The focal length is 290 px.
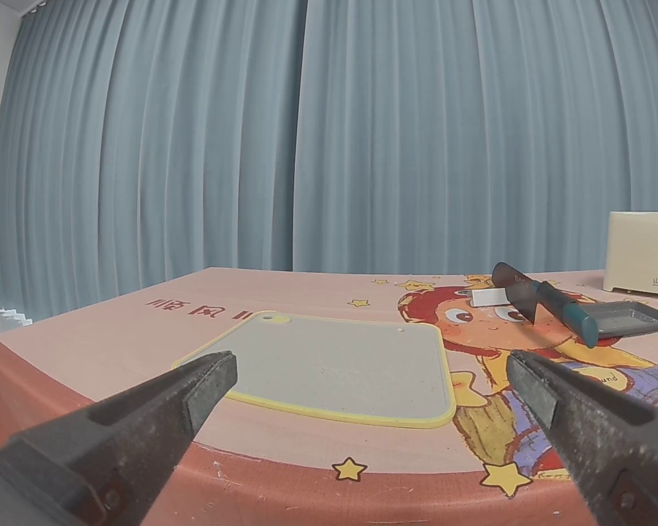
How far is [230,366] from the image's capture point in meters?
0.108

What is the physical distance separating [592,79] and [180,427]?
1.691 meters

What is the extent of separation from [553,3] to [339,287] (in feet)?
5.485

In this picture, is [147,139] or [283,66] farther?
[147,139]

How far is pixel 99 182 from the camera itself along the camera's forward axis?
1.399 metres

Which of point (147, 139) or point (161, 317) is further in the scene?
point (147, 139)

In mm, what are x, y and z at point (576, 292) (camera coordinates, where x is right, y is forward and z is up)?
(457, 432, -73)

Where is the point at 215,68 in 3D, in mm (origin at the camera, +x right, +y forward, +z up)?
(-571, 1154, 905)

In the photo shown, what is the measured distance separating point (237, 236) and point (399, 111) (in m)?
0.863

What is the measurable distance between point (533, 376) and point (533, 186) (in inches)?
48.38

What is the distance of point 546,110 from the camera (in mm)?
942

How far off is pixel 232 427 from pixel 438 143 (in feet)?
3.775

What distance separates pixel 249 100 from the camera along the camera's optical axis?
1.143 metres

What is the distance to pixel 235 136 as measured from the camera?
3.862 feet

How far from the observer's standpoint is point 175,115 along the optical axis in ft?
4.016

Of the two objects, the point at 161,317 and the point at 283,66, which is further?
the point at 283,66

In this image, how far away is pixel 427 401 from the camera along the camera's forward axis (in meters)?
0.211

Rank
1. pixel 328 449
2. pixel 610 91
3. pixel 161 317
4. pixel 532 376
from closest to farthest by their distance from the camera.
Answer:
1. pixel 532 376
2. pixel 328 449
3. pixel 161 317
4. pixel 610 91

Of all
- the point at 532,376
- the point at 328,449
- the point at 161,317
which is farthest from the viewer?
the point at 161,317

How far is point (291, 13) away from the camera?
3.388 ft

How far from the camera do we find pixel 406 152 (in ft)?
3.506

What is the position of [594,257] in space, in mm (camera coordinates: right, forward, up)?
(1175, 983, -24)

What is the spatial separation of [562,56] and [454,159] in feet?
2.541
